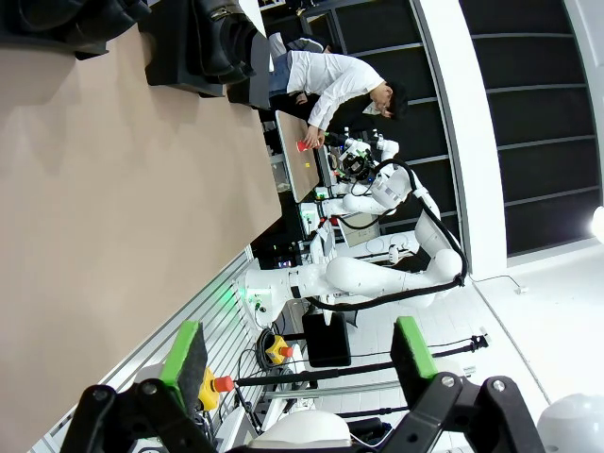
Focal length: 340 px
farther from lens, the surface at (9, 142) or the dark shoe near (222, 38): The dark shoe near (222, 38).
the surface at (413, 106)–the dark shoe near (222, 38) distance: 403.0 cm.
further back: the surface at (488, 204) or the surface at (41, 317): The surface at (488, 204).
